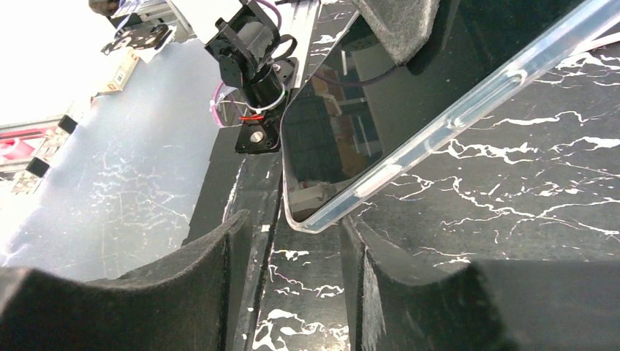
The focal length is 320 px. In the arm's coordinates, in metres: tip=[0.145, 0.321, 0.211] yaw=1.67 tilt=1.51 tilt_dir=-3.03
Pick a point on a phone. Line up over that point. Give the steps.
Phone: at (373, 113)
Going straight down, the gripper lands at: (293, 216)
Error right in the picture ~ 0.043 m
Error up in the picture ~ 0.009 m
Picture right, in the arm's axes = (cos(yaw), sin(yaw)) = (cos(1.67), sin(1.67)) = (-0.099, 0.995)
Picture up, in the arm's axes = (-sin(yaw), cos(yaw)) = (-0.995, -0.099)
Move = error right * picture right + error up * picture up = 0.043 * (-0.099, 0.995) + 0.009 * (-0.995, -0.099) = (-0.013, 0.042) m
Goal = tip + move = (0.145, 0.321) + (-0.013, 0.042) = (0.132, 0.363) m
Distance to move = sqrt((-0.013)**2 + 0.042**2) = 0.044 m
Lined up to begin with (within 0.02 m)? 0.044 >= 0.02, so no
